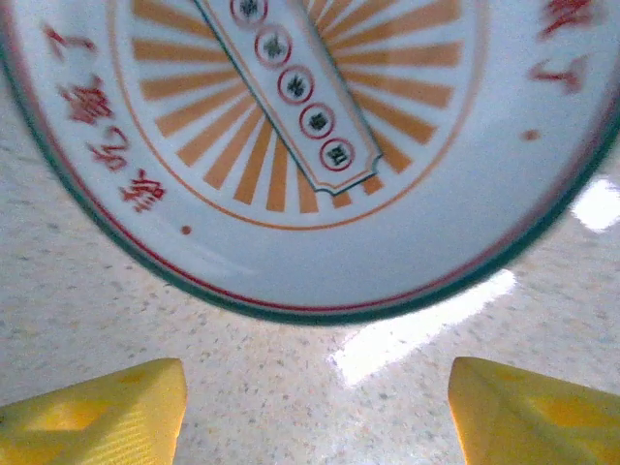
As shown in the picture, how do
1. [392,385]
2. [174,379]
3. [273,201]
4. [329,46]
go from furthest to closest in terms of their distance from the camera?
[392,385] → [273,201] → [329,46] → [174,379]

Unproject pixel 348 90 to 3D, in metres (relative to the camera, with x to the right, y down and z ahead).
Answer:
(0.012, -0.047, 0.122)

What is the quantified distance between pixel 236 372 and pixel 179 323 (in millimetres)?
37

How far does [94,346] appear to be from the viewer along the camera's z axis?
18.4cm

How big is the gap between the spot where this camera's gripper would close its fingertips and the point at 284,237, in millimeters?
66

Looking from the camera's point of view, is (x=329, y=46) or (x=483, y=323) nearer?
(x=329, y=46)

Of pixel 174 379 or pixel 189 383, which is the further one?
pixel 189 383

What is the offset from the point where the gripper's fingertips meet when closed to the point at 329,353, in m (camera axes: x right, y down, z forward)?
(0.007, 0.019, 0.080)

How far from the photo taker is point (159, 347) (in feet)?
0.592

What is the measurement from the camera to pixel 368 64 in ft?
0.386

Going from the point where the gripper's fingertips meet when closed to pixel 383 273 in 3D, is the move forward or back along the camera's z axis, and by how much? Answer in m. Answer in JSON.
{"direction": "forward", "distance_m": 0.058}

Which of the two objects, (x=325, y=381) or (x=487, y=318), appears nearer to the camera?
(x=487, y=318)

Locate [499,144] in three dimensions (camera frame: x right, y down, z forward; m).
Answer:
(0.062, -0.030, 0.125)

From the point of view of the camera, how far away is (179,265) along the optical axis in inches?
6.17

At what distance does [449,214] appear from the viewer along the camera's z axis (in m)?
0.138

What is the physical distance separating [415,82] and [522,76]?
0.106 feet

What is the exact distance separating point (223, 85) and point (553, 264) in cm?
13.7

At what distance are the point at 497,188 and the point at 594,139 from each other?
0.031 m

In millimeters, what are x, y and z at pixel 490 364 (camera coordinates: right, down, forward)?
(40, 28, 83)

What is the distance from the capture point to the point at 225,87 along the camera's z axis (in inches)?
4.90

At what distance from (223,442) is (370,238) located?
0.149 metres

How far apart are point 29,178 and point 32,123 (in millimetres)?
25

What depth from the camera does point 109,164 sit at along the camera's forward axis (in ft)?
0.460

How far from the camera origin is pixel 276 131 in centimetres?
13.0

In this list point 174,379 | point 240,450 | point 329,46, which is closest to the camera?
point 174,379

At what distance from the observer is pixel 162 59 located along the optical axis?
0.122 metres

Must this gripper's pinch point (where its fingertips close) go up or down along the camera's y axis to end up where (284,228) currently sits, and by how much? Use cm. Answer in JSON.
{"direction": "up", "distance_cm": 3.8}
